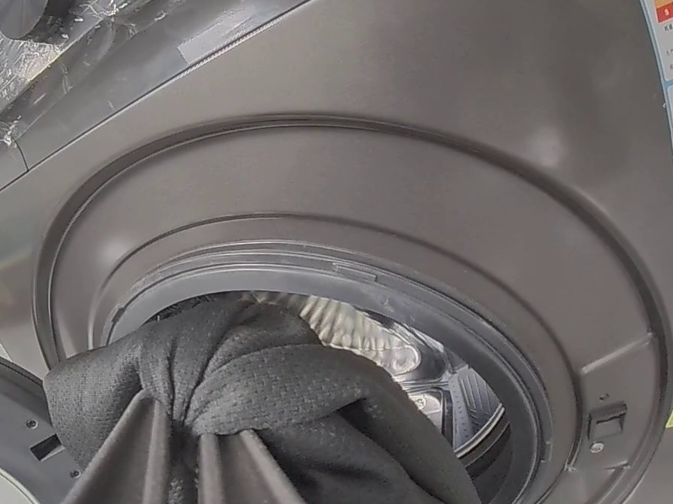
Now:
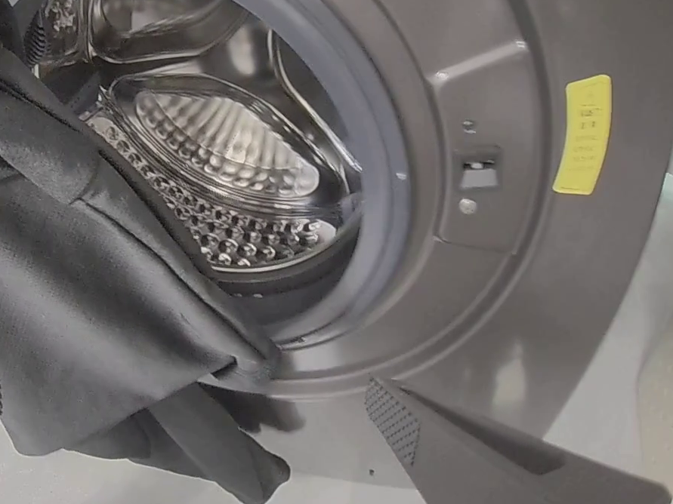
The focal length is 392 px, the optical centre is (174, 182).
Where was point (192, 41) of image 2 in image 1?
hidden
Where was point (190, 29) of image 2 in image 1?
hidden
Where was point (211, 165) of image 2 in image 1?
hidden
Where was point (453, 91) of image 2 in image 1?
[596, 375]
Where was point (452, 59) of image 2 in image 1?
[598, 355]
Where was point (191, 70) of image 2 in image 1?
hidden
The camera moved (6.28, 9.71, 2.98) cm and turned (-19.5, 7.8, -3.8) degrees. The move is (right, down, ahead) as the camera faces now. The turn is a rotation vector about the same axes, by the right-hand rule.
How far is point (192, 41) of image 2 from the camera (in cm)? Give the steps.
In image 1: hidden, so can't triangulate
Estimated depth ≈ 50.5 cm
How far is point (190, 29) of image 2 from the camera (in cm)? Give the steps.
In image 1: hidden, so can't triangulate
Estimated depth ≈ 49.8 cm
